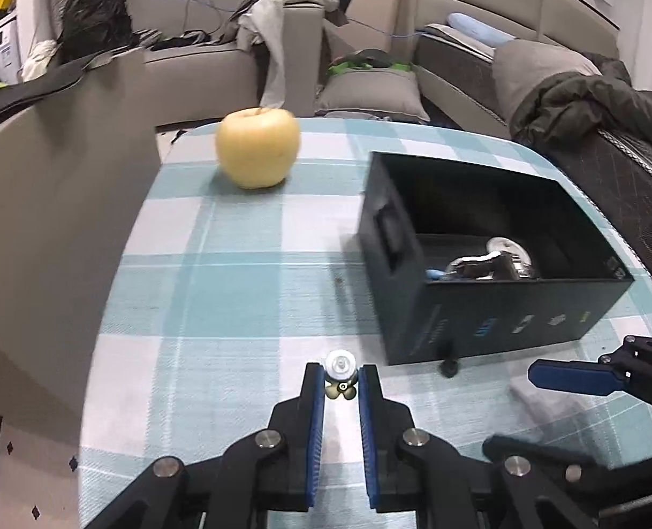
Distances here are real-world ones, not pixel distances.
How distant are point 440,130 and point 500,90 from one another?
1.793ft

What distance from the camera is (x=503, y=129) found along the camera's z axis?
34.79 inches

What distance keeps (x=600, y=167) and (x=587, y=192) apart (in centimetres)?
8.0

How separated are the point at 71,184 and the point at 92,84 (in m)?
0.099

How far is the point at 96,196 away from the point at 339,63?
155.2 cm

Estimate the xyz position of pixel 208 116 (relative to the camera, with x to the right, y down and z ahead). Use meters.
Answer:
(-0.469, -0.598, 1.166)

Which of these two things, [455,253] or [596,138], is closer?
[455,253]

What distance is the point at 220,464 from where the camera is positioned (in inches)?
2.50

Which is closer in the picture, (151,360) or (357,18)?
(151,360)

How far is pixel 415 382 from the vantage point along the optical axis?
17.1cm

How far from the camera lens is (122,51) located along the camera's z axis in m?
0.258

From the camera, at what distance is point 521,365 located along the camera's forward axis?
0.182 metres

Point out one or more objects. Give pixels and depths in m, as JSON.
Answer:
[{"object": "small dark stud", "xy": [449, 367], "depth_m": 0.177}, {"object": "black box", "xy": [494, 327], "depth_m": 0.160}, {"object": "yellow apple", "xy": [257, 147], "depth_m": 0.245}, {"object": "steel watch", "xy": [486, 265], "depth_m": 0.208}]

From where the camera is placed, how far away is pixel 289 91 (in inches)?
44.91

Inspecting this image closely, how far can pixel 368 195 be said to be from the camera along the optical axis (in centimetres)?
21.4

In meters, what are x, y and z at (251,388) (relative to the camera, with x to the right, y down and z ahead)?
(-0.040, 0.064, 0.162)

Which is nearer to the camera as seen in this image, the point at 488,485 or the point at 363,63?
the point at 488,485

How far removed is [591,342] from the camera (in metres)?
0.197
